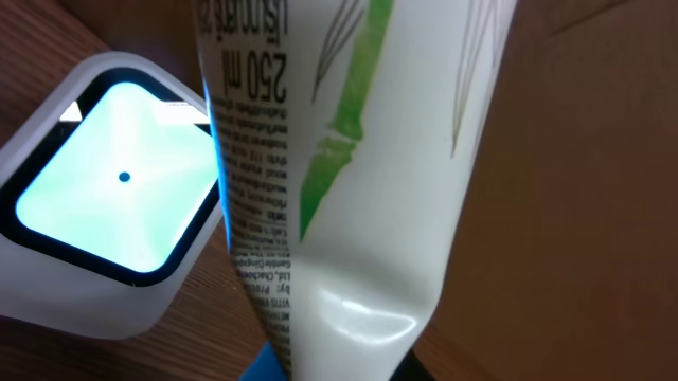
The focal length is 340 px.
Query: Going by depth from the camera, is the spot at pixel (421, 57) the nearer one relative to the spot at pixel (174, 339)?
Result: Yes
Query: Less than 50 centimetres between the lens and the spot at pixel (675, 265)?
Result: Yes
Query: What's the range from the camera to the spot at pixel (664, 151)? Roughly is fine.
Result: 20 centimetres
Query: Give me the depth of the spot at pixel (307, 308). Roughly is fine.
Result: 7 centimetres
